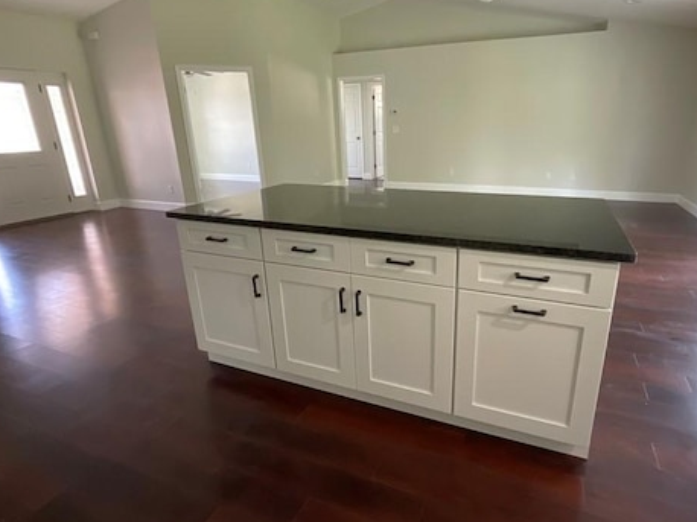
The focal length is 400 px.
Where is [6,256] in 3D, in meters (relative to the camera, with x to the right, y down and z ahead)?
(-3.64, -0.06, 4.77)

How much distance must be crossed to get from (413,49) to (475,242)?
256 inches

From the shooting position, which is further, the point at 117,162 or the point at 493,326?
the point at 117,162

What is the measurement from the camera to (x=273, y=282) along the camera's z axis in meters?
1.93

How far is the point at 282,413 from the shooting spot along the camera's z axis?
6.51 feet

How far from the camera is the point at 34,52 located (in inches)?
230

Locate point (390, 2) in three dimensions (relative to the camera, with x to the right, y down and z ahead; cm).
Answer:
(78, -459, 681)

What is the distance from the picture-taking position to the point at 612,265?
121 cm

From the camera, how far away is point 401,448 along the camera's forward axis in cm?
170

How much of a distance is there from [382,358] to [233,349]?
88 centimetres

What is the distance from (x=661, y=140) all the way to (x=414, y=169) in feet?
13.3

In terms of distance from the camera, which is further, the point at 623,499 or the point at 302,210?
the point at 302,210

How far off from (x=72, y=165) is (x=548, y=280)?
7396mm

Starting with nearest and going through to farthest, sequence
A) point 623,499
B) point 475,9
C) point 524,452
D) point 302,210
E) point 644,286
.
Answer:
1. point 623,499
2. point 524,452
3. point 302,210
4. point 644,286
5. point 475,9

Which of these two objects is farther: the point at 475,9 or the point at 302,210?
the point at 475,9

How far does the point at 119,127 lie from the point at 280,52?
2777 mm

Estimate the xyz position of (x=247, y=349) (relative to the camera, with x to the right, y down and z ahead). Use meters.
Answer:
(-0.51, 0.46, 2.18)

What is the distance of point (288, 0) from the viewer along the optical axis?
6062 millimetres

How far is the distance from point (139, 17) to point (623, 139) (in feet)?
24.0

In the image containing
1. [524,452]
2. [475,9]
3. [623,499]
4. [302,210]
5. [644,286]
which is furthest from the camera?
[475,9]

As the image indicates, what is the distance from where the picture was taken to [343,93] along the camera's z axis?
7.79 metres

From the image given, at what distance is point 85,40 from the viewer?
626 cm

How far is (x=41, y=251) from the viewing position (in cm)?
486
